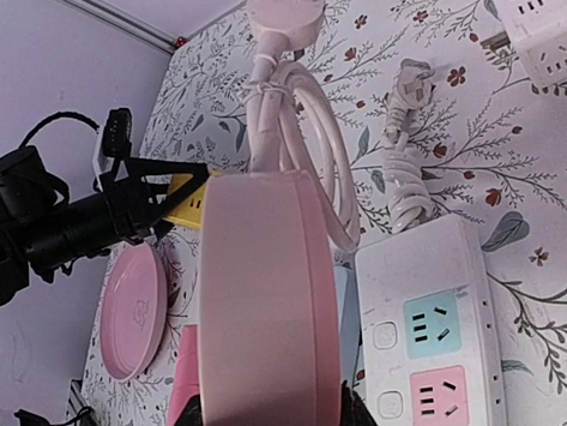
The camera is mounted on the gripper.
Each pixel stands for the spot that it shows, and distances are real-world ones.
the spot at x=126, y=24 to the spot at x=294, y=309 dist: 33.2 inches
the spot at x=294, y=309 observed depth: 3.1 inches
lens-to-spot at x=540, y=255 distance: 8.0 inches
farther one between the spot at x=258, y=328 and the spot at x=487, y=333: the spot at x=487, y=333
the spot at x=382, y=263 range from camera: 9.8 inches
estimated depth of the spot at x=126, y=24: 29.2 inches
